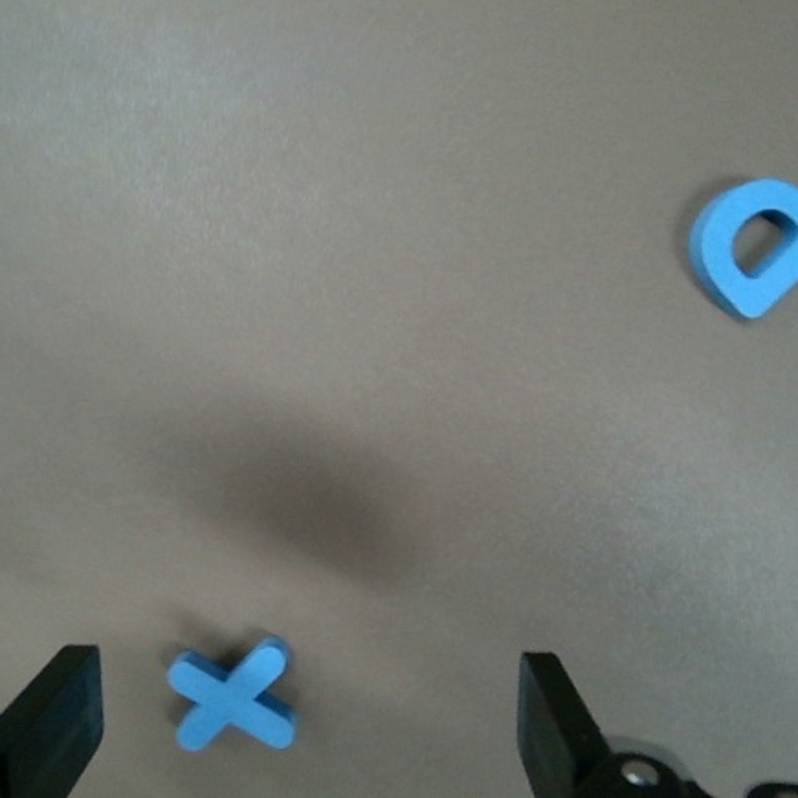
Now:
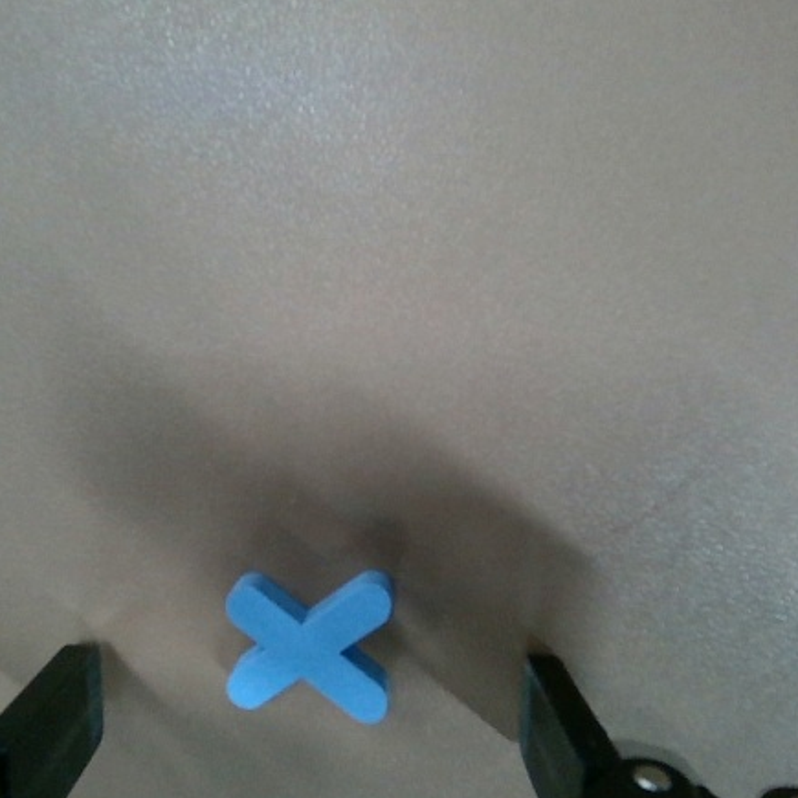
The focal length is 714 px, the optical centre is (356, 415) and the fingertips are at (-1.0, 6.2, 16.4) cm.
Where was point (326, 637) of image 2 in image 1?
[243, 690]
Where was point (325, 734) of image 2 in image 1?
[252, 761]
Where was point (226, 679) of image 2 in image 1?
[176, 732]
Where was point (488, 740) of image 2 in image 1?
[373, 748]
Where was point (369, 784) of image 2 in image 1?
[292, 794]
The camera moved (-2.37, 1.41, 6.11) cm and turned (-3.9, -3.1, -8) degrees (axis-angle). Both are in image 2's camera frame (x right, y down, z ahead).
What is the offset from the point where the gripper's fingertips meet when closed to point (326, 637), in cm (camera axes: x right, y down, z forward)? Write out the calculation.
In image 1: (243, 690)
Lens distortion: small
Corrected for the turn = (243, 690) rotated by (3.9, 3.1, 8) degrees = (252, 619)
Disparity in x = 252 - 326 = -74 px
Pixels from centre = 252 - 356 = -104 px
Depth = (focal length × move right - pixels from centre × move ahead) / disparity = (714 × (-2.37) - (-104) × 6.11) / (-74) = (-1692.18 - (-635.44)) / (-74) = -1056.74 / (-74) = 14.3 cm
Right of the camera = (x - centre x) × depth / focal length = (326 - 356) × 14.3 / 714 = -0.6 cm
Down from the camera = (y - centre y) × depth / focal length = (637 - 415) × 14.3 / 714 = 4.4 cm
From the fingertips = (right, down, depth) - fingertips = (-0.6, 4.4, 14.3) - (-1.0, 6.2, 16.4) = (0.4, -1.8, -2.1) cm
Between the fingers? no
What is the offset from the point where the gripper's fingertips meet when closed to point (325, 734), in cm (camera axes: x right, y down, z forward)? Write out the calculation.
In image 1: (252, 761)
Lens distortion: small
Corrected for the turn = (252, 761) rotated by (3.9, 3.1, 8) degrees = (252, 686)
Disparity in x = 252 - 325 = -73 px
Pixels from centre = 252 - 356 = -104 px
Depth = (focal length × move right - pixels from centre × move ahead) / disparity = (714 × (-2.37) - (-104) × 6.11) / (-73) = (-1692.18 - (-635.44)) / (-73) = -1056.74 / (-73) = 14.5 cm
Right of the camera = (x - centre x) × depth / focal length = (325 - 356) × 14.5 / 714 = -0.6 cm
Down from the camera = (y - centre y) × depth / focal length = (734 - 415) × 14.5 / 714 = 6.5 cm
From the fingertips = (right, down, depth) - fingertips = (-0.6, 6.5, 14.5) - (-1.0, 6.2, 16.4) = (0.4, 0.3, -1.9) cm
Between the fingers? yes
